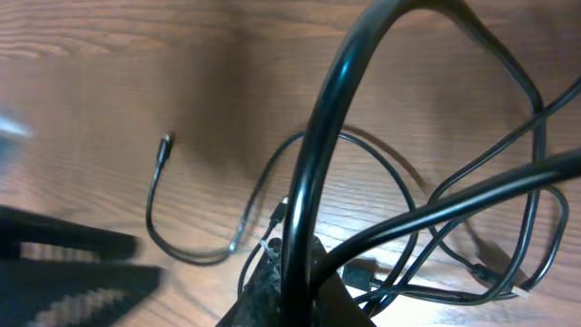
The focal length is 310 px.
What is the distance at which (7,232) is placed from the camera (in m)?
0.15

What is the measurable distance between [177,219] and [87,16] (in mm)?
269

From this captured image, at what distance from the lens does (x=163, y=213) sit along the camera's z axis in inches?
11.85

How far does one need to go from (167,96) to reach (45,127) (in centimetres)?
20.7

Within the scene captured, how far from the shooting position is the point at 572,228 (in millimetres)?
177

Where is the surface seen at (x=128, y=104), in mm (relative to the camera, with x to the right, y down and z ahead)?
(-173, -63, 324)

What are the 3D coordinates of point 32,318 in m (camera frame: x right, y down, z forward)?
(-0.103, 0.062, 0.121)

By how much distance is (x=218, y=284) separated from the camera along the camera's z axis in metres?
0.27

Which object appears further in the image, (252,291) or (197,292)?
(197,292)

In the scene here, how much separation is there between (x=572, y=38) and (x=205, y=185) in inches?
11.01

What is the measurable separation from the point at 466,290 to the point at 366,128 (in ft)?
0.41

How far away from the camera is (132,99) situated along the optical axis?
0.32 metres

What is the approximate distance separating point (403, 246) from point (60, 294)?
195 mm

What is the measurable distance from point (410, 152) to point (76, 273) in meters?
0.20

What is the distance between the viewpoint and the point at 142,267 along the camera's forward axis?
16.5 cm

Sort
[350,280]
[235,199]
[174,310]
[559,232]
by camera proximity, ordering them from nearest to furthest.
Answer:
1. [559,232]
2. [350,280]
3. [235,199]
4. [174,310]

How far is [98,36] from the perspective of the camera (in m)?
0.34

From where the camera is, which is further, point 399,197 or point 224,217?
point 224,217

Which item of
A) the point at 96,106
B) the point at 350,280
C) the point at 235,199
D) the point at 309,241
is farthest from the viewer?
the point at 96,106

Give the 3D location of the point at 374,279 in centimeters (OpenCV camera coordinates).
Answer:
(6.0, 8.3, 22.0)

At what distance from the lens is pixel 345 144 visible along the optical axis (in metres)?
0.23

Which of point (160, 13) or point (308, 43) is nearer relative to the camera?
point (308, 43)

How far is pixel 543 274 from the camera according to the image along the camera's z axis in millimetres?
180
